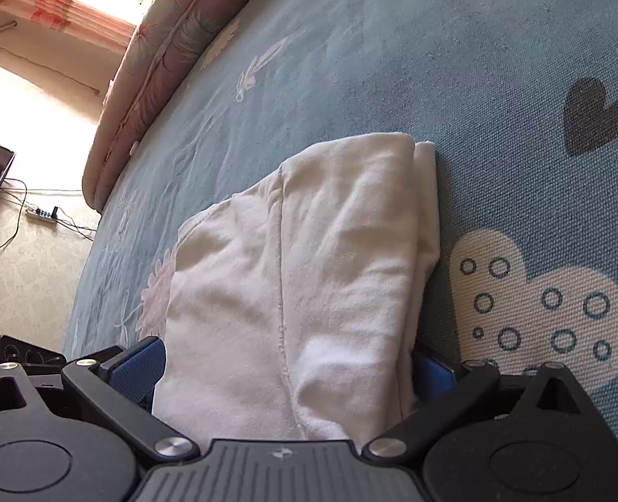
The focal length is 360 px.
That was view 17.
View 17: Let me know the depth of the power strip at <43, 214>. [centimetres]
171.6 centimeters
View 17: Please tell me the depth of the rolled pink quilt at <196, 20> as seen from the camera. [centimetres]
78.6 centimeters
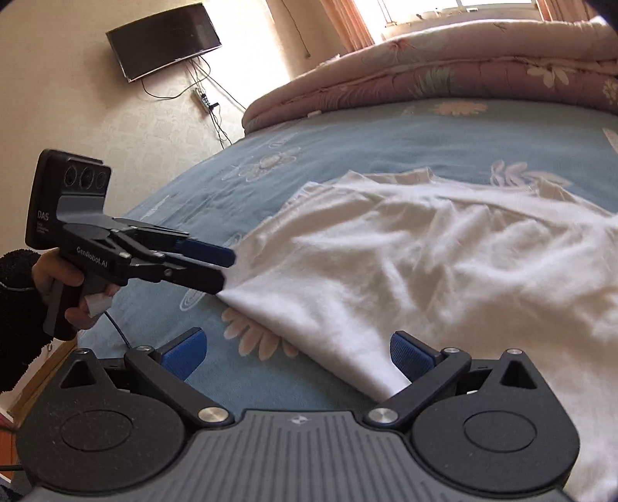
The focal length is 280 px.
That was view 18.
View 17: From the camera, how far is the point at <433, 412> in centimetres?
6.9 centimeters
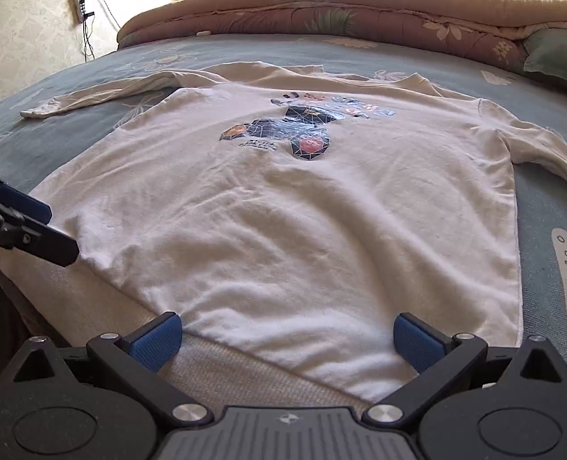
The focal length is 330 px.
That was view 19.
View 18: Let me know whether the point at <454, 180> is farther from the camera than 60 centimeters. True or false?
False
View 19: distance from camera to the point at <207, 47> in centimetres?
77.8 centimeters
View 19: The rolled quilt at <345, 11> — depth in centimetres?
86.6 centimeters
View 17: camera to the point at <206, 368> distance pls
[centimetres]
20.4 centimeters
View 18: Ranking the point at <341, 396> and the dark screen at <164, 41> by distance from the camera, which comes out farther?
The dark screen at <164, 41>
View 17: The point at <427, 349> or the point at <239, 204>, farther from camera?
The point at <239, 204>
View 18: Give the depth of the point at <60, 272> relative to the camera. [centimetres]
17.7 centimeters
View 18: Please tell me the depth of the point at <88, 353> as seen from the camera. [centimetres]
7.4 centimeters
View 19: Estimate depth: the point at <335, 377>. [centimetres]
12.5 centimeters
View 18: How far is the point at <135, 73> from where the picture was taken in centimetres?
123.6 centimeters
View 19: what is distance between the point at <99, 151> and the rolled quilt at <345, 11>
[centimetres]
91.0 centimeters
